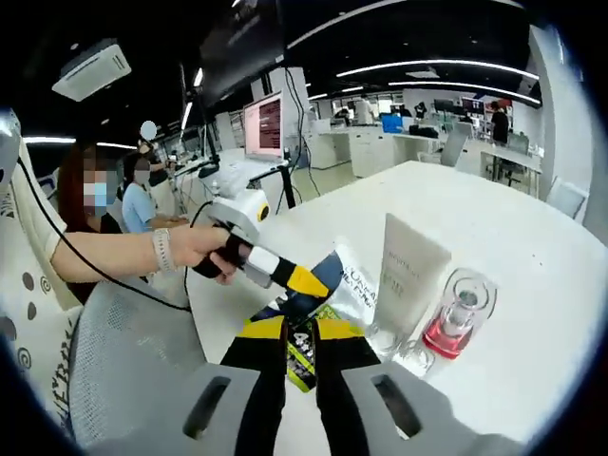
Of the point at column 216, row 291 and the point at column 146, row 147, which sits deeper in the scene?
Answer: point at column 146, row 147
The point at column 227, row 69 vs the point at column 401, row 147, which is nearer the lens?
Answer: point at column 227, row 69
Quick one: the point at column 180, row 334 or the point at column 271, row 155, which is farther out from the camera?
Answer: point at column 271, row 155
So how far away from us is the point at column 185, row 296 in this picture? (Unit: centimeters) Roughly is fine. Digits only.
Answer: 36
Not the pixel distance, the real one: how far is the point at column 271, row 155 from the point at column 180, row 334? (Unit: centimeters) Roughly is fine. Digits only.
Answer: 60
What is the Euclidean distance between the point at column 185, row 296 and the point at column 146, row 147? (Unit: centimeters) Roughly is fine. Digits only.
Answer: 195
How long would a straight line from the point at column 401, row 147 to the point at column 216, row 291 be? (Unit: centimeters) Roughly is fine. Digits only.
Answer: 266
